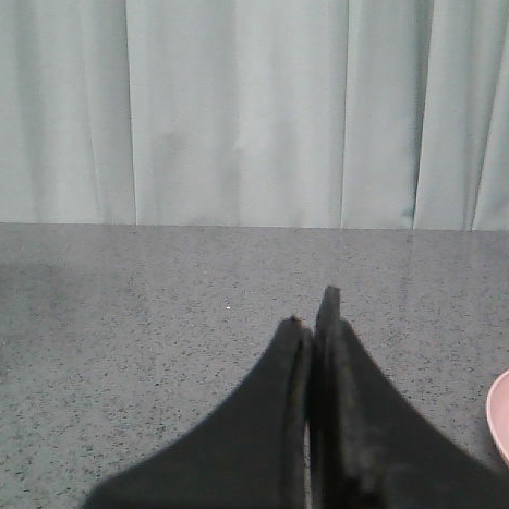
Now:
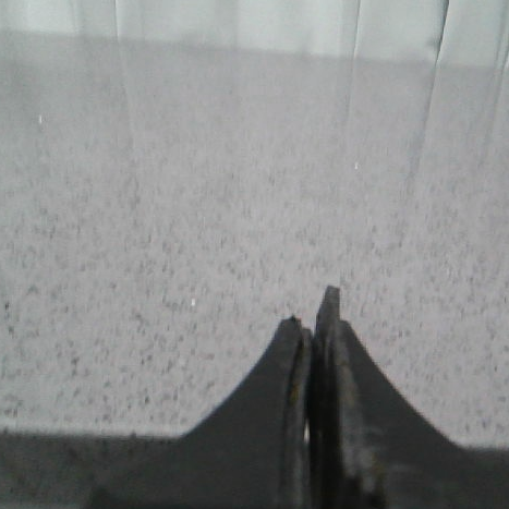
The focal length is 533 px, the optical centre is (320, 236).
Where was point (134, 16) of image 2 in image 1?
[151, 208]
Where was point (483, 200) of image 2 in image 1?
[445, 407]
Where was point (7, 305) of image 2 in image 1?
out of view
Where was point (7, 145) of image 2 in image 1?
[53, 375]
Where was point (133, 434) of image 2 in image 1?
out of view
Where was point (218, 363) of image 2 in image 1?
out of view
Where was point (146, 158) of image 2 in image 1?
[167, 380]
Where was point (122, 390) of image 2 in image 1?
out of view
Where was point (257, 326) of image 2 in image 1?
out of view
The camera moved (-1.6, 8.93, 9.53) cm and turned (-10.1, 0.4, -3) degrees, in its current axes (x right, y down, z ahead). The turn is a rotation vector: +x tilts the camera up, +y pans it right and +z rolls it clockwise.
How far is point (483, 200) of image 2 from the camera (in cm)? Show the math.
Same point in image 1: (445, 407)
Lens distortion: small
Without the rotation = (445, 407) rotated by (10.1, -0.4, 3) degrees = (430, 314)
Disparity in y = 314 - 200 = 114 px
Pixels from centre = 314 - 236 = 78 px
Depth = (focal length * move down - pixels from centre * move ahead) / disparity = (533 * 8.93 - 78 * 9.53) / 114 = (4759.69 - 743.34) / 114 = 4016.35 / 114 = 35.2 cm
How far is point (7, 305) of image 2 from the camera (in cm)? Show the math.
Same point in image 1: out of view, so can't triangulate
Depth by eye: about 23.0 cm
